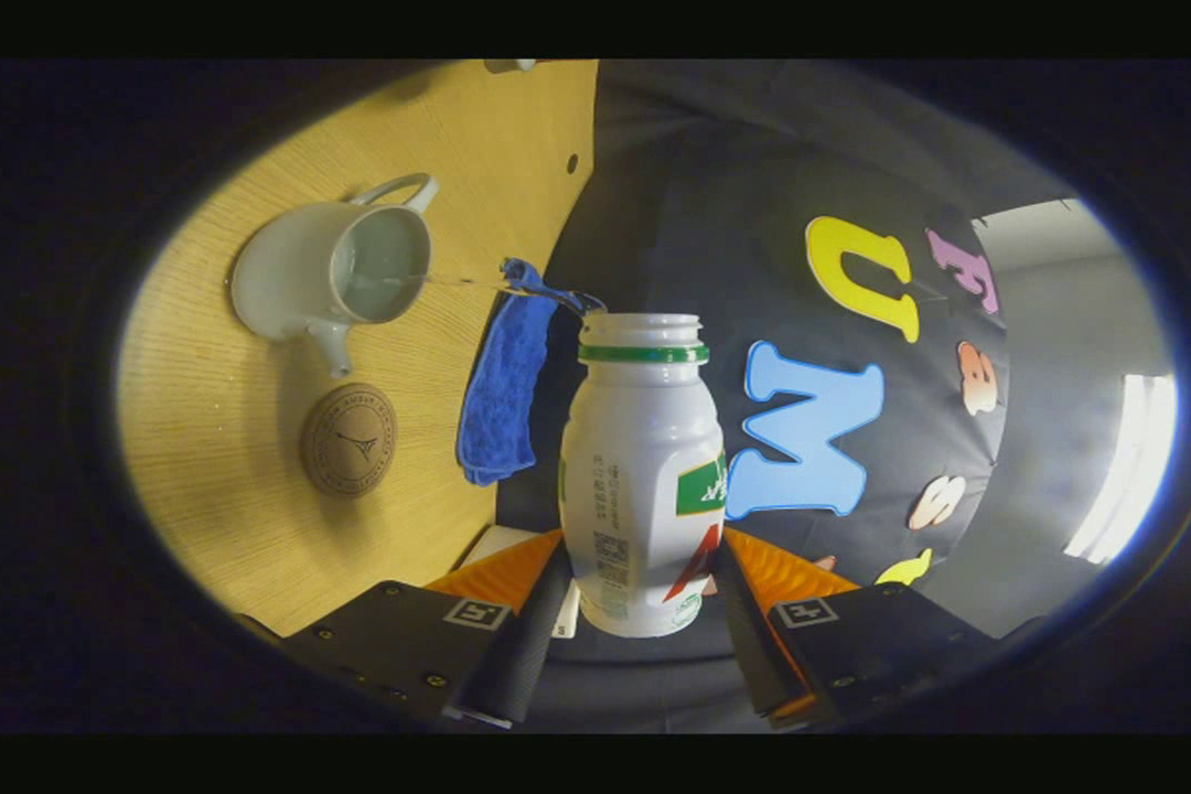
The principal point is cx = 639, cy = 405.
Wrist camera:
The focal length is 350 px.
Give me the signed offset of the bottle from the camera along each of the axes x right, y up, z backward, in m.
(0.001, -0.012, -0.093)

